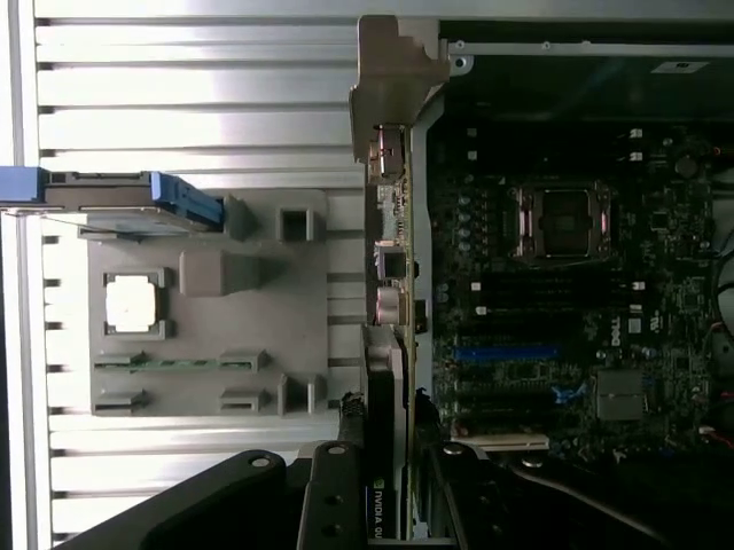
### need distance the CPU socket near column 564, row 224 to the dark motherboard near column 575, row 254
3.0cm

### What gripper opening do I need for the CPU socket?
8.5cm

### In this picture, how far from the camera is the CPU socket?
40.7cm

